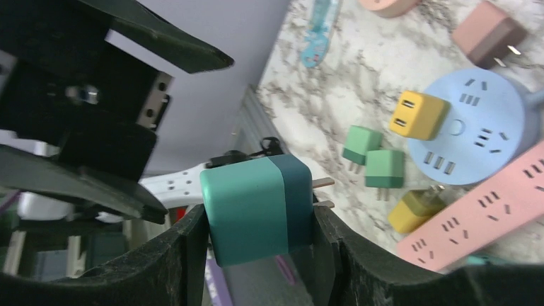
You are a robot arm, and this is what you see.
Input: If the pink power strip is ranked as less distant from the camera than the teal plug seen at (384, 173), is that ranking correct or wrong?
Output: correct
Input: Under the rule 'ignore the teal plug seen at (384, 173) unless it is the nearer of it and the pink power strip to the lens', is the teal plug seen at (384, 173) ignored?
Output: yes
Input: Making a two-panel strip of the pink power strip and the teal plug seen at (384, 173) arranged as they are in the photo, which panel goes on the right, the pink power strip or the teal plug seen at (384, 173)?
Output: the pink power strip
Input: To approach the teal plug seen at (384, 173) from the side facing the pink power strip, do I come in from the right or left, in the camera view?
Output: right
